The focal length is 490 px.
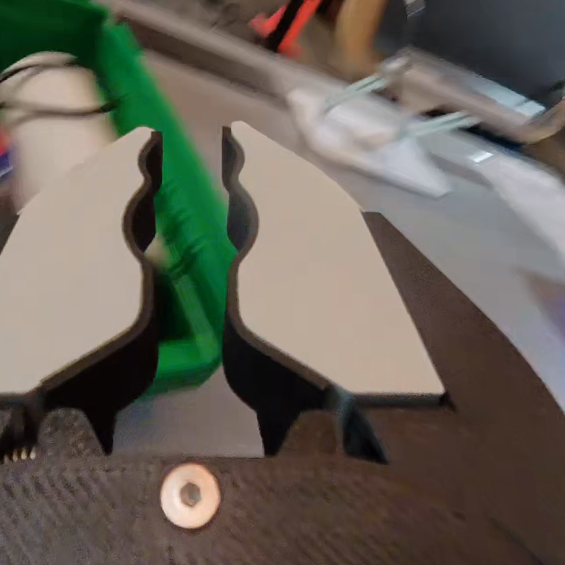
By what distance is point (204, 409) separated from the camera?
300 mm

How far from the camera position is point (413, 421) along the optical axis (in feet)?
0.230

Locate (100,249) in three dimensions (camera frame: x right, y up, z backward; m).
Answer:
(-0.033, 0.006, -0.083)

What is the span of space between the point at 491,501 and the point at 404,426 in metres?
0.010

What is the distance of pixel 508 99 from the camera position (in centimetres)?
59.5

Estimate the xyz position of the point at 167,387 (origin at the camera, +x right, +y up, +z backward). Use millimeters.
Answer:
(-60, -48, -253)

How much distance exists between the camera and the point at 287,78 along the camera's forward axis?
737 millimetres

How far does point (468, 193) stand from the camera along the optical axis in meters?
0.774

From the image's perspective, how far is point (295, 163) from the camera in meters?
0.108

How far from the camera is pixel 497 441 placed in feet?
0.230

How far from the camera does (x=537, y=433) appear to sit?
72 mm

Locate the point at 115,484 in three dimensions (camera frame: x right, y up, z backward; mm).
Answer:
(-18, -20, -55)

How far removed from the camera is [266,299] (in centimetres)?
8.0
